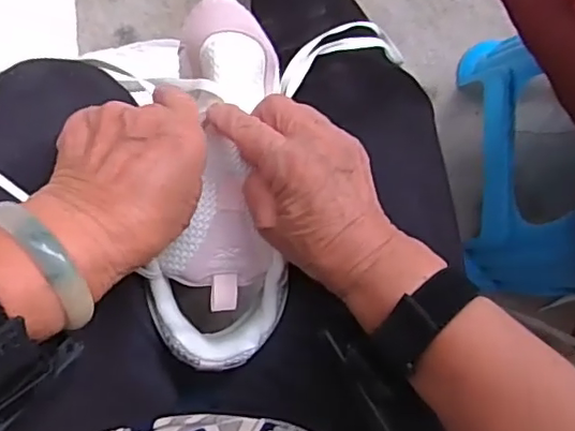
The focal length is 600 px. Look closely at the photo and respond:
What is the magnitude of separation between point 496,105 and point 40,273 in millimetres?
550

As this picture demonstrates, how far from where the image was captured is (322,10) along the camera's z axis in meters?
0.505

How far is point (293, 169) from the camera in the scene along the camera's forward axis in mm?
309

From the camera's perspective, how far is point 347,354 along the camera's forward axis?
0.333 m

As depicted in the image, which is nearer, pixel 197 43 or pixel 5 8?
pixel 197 43

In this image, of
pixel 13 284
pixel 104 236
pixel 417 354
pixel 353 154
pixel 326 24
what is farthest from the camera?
pixel 326 24

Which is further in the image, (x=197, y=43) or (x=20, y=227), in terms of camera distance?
(x=197, y=43)

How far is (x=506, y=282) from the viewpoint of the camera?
0.745 metres

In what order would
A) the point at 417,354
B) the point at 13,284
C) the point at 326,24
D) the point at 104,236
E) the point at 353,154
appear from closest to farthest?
the point at 13,284
the point at 104,236
the point at 417,354
the point at 353,154
the point at 326,24

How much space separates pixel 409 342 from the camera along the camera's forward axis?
0.298 m

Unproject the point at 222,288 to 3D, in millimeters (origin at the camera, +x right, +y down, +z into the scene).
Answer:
(-41, 46, 377)

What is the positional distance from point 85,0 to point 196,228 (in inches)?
18.35

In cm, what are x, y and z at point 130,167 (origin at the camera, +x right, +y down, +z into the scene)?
(-7.6, -2.3, 28.9)

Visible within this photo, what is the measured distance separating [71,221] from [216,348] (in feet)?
0.464

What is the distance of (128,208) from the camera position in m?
0.282

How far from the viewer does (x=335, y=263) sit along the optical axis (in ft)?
1.039

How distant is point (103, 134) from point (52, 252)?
2.72 inches

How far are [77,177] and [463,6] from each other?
24.36 inches

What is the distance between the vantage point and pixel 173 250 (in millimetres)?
368

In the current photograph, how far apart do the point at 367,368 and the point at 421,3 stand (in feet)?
1.863

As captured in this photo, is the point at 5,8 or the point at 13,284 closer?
the point at 13,284

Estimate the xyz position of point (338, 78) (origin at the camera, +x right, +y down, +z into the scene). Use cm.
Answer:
(3.6, -9.6, 41.8)

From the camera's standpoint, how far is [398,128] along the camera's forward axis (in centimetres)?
40.6
